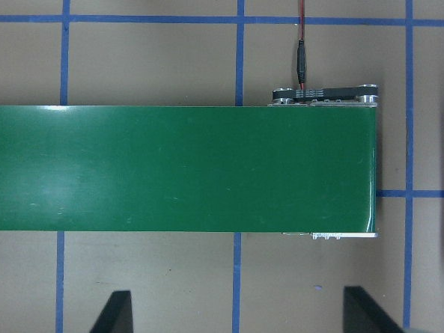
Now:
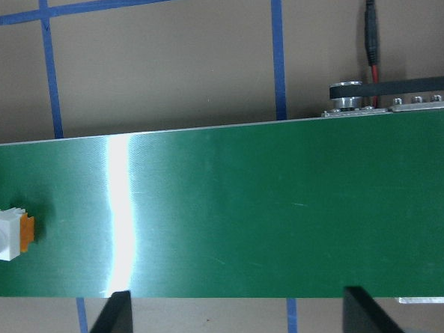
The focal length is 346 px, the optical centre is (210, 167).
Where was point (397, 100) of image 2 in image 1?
[314, 100]
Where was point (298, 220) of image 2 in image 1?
[247, 176]
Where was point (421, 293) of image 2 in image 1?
[327, 230]
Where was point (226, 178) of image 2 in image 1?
[199, 143]
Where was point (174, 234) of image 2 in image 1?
[156, 183]
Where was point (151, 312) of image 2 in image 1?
[123, 263]
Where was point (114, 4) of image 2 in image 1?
[122, 19]
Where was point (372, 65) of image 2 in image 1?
[301, 83]
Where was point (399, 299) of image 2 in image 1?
[313, 235]
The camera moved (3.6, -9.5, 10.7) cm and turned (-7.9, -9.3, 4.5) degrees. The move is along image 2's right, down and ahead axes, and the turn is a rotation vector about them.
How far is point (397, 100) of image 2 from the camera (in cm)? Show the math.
In image 1: (314, 100)
Lens distortion: small
With the camera's turn undone = (314, 100) rotated by (7.9, 9.3, -4.5) degrees = (376, 31)
Parallax in y = 31 - 100 = -69 px
Pixels from centre = 31 - 167 = -136 px
Depth = (focal length * move down - pixels from centre * move ahead) / parallax = (346 * (-9.5) - (-136) * 10.7) / (-69) = (-3287 - (-1455.2)) / (-69) = -1831.8 / (-69) = 26.5 cm
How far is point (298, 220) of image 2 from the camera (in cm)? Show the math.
In image 1: (247, 176)
Lens distortion: small
With the camera's turn undone = (247, 176) rotated by (7.9, 9.3, -4.5) degrees = (305, 122)
Parallax in y = 122 - 220 = -98 px
Pixels from centre = 122 - 167 = -45 px
Depth = (focal length * move down - pixels from centre * move ahead) / parallax = (346 * (-9.5) - (-45) * 10.7) / (-98) = (-3287 - (-481.5)) / (-98) = -2805.5 / (-98) = 28.6 cm
